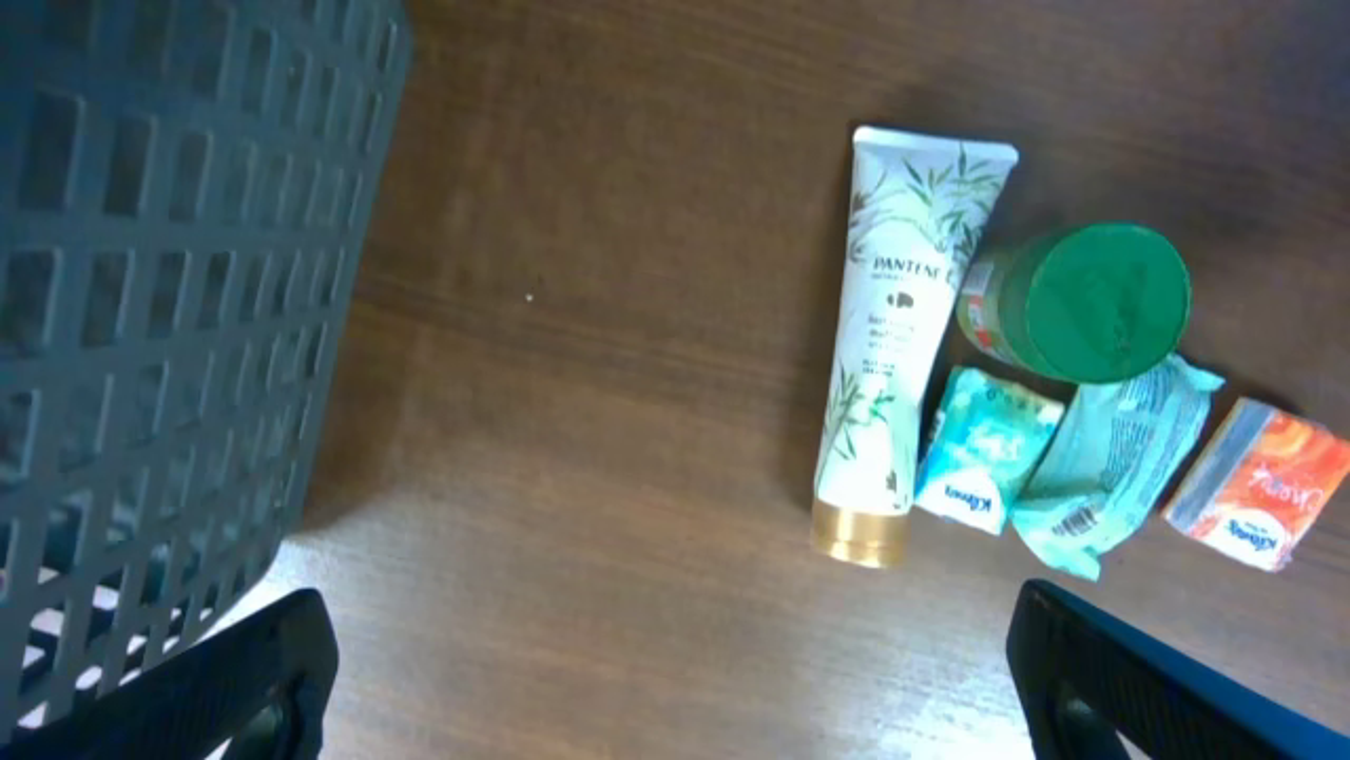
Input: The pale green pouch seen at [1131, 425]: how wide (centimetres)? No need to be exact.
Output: I'd say 6 cm.
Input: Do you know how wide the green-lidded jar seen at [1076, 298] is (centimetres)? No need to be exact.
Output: About 6 cm.
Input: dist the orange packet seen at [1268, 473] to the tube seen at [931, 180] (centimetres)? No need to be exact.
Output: My estimate is 22 cm.
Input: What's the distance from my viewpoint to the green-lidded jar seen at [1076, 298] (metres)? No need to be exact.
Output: The camera is 0.27 m from the green-lidded jar seen at [1076, 298].
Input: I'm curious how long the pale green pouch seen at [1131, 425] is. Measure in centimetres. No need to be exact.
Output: It comes to about 12 cm.
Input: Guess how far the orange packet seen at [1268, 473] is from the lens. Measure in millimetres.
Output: Roughly 334 mm from the viewpoint.
